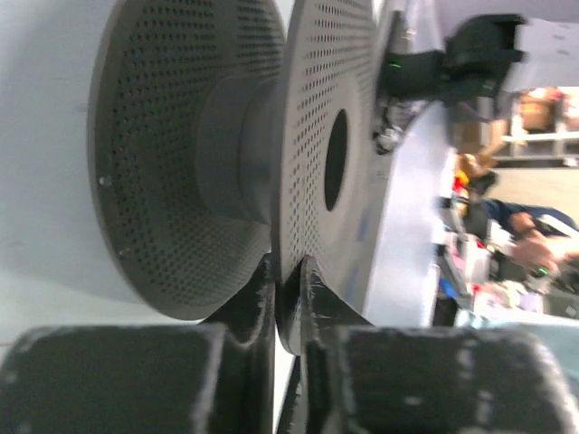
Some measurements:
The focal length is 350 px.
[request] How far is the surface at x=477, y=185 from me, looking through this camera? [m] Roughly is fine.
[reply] Maybe 4.08 metres.
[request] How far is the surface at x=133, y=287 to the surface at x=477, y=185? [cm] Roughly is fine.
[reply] It's about 453 centimetres.
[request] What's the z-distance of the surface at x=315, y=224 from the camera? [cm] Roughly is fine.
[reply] Estimated at 15 centimetres.
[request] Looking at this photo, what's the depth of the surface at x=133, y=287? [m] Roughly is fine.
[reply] 0.16 metres.
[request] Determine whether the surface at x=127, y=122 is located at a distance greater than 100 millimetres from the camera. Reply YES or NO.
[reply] YES
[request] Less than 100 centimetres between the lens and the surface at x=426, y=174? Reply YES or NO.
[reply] YES
